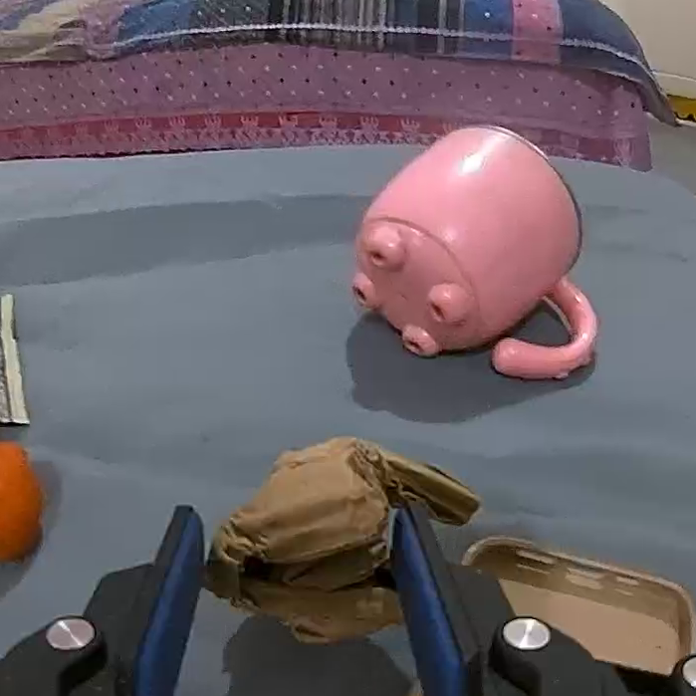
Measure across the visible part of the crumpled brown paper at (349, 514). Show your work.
Physical size: about 4.5 cm
Edge pixels: (275, 620), (393, 453)
Size in the image = sqrt((393 - 275)^2 + (620 - 453)^2) = 204 px
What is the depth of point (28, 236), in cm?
30.3
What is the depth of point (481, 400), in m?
0.216
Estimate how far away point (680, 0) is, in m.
1.728
